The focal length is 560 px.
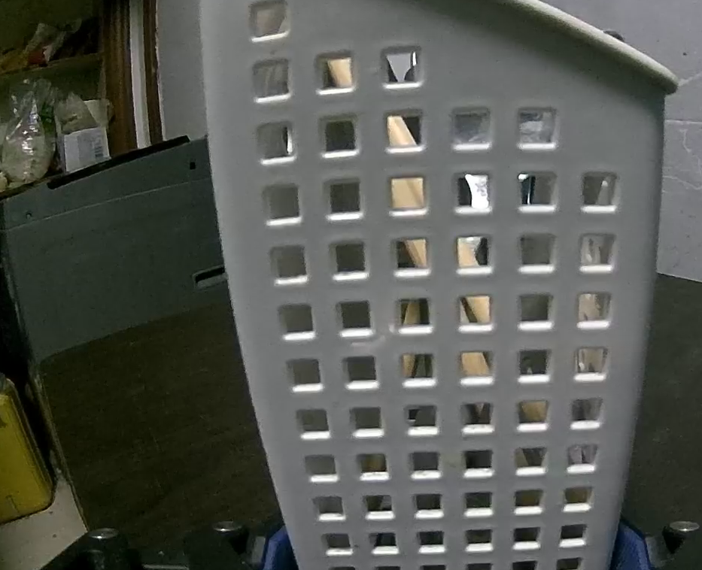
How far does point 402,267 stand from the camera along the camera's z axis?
7.3 centimetres

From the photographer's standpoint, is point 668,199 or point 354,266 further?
point 668,199

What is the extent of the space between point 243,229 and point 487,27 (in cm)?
4.0

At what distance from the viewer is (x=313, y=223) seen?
0.234ft

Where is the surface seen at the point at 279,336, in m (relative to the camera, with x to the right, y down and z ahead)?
(-0.010, 0.007, 0.077)

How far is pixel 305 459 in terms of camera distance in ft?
0.269

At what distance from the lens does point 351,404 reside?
0.256 feet

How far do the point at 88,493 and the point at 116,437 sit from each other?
50 millimetres

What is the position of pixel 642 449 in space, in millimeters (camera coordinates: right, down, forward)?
(120, 67, 205)

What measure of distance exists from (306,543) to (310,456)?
18 millimetres

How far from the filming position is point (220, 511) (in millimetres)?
204

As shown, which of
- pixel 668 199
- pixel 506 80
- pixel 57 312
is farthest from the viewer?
pixel 57 312

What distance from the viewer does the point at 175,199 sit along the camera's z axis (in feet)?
3.375

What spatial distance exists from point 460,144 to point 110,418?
0.286m

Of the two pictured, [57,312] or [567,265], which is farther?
[57,312]

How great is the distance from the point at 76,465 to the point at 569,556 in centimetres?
24.6

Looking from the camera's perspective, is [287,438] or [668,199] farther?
[668,199]

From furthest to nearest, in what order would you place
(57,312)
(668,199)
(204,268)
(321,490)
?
(204,268) > (57,312) > (668,199) > (321,490)

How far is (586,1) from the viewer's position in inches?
17.47

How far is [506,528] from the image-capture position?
82 mm

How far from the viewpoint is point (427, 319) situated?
2.97 inches

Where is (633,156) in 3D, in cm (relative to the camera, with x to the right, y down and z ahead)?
(3.4, -1.7, 6.2)

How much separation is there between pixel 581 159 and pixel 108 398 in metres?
0.323
